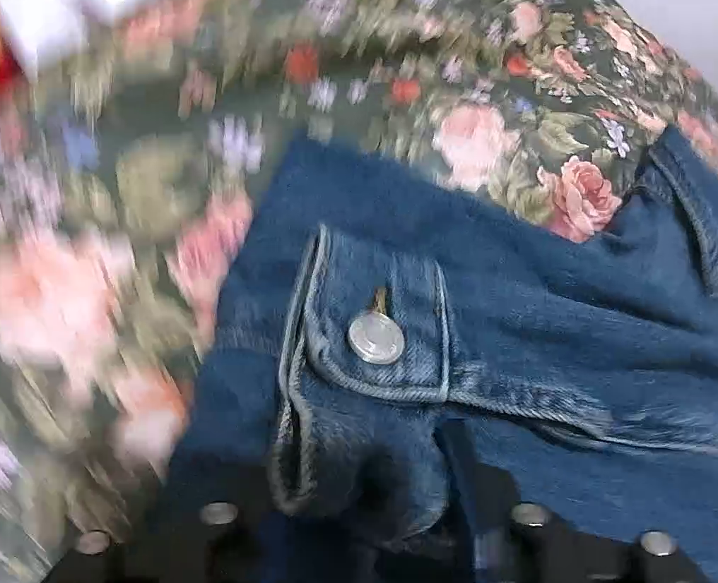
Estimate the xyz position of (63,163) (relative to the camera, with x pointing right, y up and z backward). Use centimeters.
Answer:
(-12.1, 5.5, -14.3)

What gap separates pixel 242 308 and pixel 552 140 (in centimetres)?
18.2

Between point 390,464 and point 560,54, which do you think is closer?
point 390,464

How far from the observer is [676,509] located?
11.1 centimetres

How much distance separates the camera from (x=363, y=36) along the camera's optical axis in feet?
0.709

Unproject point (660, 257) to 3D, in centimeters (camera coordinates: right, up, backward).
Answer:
(14.1, 1.8, -16.8)

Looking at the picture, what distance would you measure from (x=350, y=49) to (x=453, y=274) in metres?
0.154

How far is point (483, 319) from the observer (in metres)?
0.134

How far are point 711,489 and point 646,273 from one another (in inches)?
3.88

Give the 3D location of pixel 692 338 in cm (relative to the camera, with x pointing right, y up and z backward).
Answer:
(14.0, -1.7, -14.2)

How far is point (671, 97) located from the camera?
14.38 inches

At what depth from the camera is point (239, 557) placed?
2.65 inches

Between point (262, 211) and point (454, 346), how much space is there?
0.081 m

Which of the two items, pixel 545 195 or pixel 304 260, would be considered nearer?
pixel 304 260

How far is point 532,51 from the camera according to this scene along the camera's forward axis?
351mm

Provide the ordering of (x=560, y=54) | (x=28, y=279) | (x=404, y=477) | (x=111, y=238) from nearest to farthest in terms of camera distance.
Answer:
1. (x=404, y=477)
2. (x=28, y=279)
3. (x=111, y=238)
4. (x=560, y=54)

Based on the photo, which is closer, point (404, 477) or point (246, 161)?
point (404, 477)

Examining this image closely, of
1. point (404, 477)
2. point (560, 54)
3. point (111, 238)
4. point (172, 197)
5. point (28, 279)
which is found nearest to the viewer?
point (404, 477)

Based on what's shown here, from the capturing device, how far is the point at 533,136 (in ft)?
0.688

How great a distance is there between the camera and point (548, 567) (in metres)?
0.057

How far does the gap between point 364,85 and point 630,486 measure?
229 millimetres

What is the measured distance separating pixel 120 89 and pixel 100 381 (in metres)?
0.124

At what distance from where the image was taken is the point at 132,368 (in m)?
0.127
